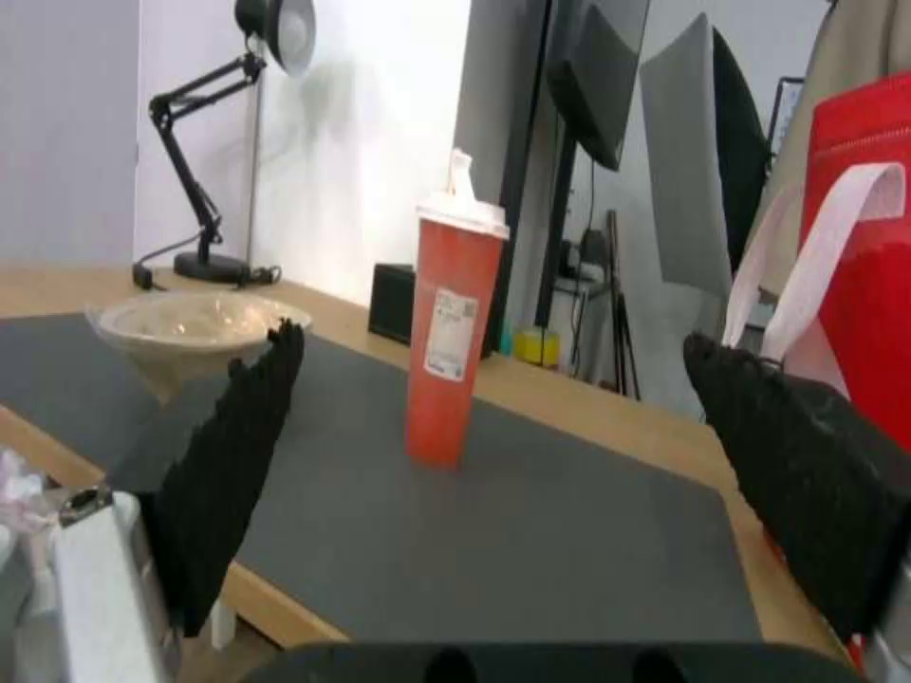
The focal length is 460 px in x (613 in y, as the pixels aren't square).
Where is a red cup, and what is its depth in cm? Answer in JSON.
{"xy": [455, 336], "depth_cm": 41.0}
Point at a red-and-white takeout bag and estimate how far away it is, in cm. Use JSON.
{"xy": [854, 276], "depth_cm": 25.7}
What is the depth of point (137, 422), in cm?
42.9
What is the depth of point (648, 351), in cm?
285.8
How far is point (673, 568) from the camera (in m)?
0.394
